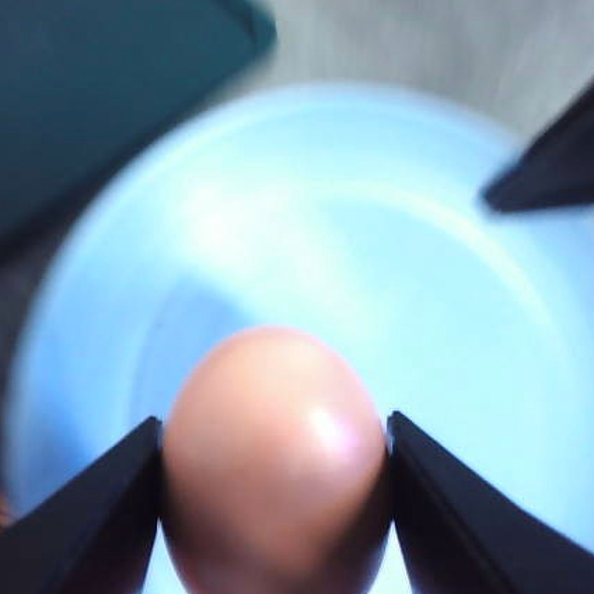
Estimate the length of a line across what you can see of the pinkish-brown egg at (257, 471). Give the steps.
Real size ≈ 3.7 cm
Edges: (164, 471), (385, 471)
Size in pixels = 385 − 164 = 221 px
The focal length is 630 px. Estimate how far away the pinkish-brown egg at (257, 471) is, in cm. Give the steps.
Distance from the camera = focal length × real size ÷ size in pixels = 630 × 3.7 ÷ 221 = 10.5 cm
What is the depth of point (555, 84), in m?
0.368
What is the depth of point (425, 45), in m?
0.364
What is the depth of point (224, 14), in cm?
34.5
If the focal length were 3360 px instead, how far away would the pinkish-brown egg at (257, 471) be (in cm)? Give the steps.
Distance from the camera = focal length × real size ÷ size in pixels = 3360 × 3.7 ÷ 221 = 56.3 cm
